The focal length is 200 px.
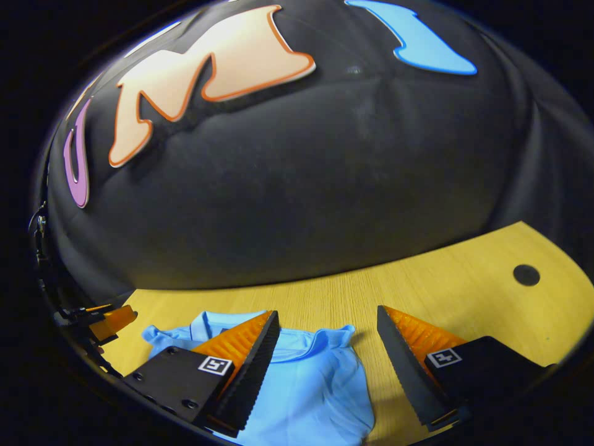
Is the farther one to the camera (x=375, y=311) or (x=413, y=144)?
(x=375, y=311)

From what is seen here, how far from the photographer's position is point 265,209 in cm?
26.7

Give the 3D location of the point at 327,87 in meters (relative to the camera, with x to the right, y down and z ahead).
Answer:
(0.028, -0.186, 0.182)

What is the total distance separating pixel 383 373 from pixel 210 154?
1.197 feet

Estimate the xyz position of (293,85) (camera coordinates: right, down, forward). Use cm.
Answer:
(-1.2, -18.7, 18.4)

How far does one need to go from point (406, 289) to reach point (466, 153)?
0.839ft

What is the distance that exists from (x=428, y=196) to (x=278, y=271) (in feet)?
0.91

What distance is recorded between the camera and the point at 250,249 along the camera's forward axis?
307 mm

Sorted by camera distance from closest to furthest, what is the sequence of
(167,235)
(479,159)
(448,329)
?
(448,329) < (479,159) < (167,235)

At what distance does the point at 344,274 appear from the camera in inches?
12.70

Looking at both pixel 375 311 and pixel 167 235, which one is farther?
pixel 167 235

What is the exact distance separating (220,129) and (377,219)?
0.842 ft

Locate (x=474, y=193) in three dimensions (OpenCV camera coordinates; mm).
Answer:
(290, -60, 224)

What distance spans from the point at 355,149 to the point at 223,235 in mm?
235

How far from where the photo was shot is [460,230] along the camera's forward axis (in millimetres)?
261

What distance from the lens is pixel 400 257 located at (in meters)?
0.30

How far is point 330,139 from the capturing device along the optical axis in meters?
0.21

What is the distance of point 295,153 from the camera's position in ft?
0.74

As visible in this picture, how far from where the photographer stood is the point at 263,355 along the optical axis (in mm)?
89

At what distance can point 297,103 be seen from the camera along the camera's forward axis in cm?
19.6

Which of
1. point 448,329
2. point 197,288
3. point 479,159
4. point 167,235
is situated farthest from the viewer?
point 197,288

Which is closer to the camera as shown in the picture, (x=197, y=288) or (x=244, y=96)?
(x=244, y=96)

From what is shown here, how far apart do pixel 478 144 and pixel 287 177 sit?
30.3 centimetres
